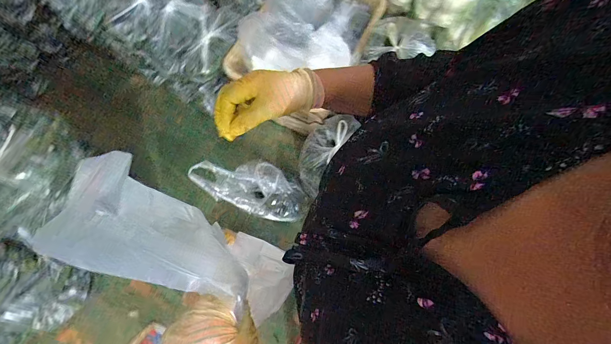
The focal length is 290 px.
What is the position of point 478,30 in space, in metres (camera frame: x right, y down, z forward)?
(0.798, -0.652, 1.320)

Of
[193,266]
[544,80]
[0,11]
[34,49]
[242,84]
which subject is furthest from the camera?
[34,49]

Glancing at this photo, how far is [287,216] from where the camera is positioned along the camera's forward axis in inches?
51.43

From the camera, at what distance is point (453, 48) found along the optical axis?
1321 millimetres

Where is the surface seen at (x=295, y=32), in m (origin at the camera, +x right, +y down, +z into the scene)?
(-0.035, -0.477, 0.979)

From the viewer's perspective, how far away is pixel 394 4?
137.5cm

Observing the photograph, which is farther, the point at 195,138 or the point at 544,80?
the point at 195,138

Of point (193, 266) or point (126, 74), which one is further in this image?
point (126, 74)

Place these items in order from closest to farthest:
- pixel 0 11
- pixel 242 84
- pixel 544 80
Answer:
pixel 544 80 → pixel 242 84 → pixel 0 11

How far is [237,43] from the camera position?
46.70 inches

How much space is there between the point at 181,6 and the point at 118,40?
1.248 ft

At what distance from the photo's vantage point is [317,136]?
1257 millimetres

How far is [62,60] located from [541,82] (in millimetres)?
1906

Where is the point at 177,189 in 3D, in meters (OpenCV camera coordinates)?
(-0.612, 0.082, 1.369)

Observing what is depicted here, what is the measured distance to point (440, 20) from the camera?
4.444 feet

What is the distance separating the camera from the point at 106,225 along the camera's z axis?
29.3cm

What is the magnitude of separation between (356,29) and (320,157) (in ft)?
1.933

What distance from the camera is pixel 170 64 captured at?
1239 mm

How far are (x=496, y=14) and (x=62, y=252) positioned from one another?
1703mm

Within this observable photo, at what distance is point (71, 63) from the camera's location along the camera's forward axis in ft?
4.740

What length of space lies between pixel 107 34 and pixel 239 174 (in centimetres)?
89.3

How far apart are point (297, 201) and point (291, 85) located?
0.988m

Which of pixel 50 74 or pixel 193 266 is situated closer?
pixel 193 266
